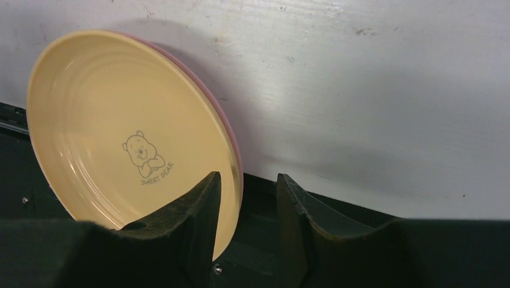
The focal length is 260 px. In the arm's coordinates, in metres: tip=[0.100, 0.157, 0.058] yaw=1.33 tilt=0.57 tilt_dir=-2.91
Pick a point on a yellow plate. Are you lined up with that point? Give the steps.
Yellow plate: at (130, 138)
Going straight down, the gripper lands at: (269, 142)
Error right in the image ≈ -0.116 m
Error up in the image ≈ -0.004 m
Image right, in the arm's axes = (cos(yaw), sin(yaw)) = (cos(1.33), sin(1.33)) = (0.238, 0.971)
Image up, in the arm's axes = (-sin(yaw), cos(yaw)) = (-0.971, 0.238)
Move = error right × image right + error up × image up = -0.116 × (0.238, 0.971) + (-0.004) × (-0.971, 0.238) = (-0.024, -0.114) m
Goal = tip + move = (0.100, 0.157) + (-0.024, -0.114) = (0.076, 0.043) m
Length of the move = √((-0.024)² + (-0.114)²) = 0.116 m
Lined up (within 0.02 m)? 0.116 ≥ 0.02, so no
